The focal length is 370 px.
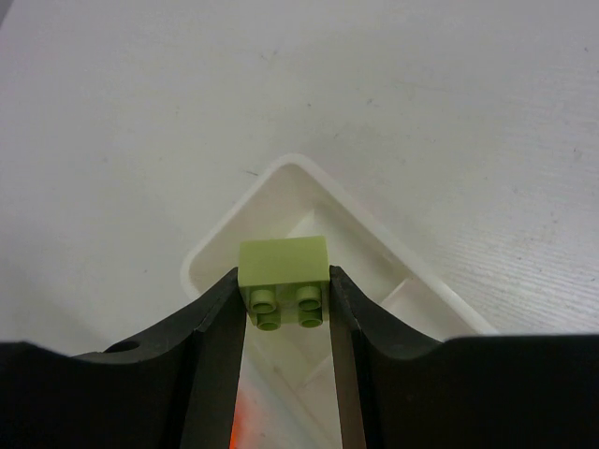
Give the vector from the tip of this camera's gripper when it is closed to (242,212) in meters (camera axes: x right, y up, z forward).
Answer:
(-0.027, 0.027, 0.054)

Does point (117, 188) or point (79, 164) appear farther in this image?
point (79, 164)

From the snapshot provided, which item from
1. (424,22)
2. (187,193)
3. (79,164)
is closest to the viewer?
(424,22)

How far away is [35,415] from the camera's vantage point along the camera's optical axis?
3.5 cm

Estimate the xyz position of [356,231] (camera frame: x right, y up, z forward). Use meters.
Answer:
(0.034, -0.003, 0.232)

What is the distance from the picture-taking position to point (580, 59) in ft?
0.711

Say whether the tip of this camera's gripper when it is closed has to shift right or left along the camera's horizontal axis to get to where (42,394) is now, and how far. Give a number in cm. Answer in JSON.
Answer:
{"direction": "left", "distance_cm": 2.0}

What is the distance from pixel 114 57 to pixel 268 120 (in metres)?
0.191

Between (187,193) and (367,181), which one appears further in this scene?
(187,193)

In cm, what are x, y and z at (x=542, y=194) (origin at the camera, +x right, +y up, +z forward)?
(13.7, 1.9, 20.9)

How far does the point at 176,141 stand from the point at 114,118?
0.079 m

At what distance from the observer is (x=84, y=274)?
0.309 m

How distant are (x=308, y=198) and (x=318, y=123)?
0.213 feet

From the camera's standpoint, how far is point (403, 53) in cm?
25.5

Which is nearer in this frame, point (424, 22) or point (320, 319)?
point (320, 319)

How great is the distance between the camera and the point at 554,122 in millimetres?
214

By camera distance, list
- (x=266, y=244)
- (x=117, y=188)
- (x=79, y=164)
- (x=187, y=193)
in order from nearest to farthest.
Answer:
1. (x=266, y=244)
2. (x=187, y=193)
3. (x=117, y=188)
4. (x=79, y=164)

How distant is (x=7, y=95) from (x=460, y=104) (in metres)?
0.457

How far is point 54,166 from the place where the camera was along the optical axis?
0.349 metres

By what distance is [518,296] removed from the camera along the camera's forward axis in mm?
202

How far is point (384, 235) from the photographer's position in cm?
17.2

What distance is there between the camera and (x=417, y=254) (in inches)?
8.82

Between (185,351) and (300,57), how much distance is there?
0.859 feet

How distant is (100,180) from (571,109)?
35.4 cm

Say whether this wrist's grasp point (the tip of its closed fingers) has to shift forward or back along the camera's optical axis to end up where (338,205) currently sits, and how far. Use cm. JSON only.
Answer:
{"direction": "forward", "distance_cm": 3.7}

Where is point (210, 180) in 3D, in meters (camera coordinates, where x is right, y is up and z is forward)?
(-0.070, 0.036, 0.286)

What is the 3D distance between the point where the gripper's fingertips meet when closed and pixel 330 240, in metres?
0.095
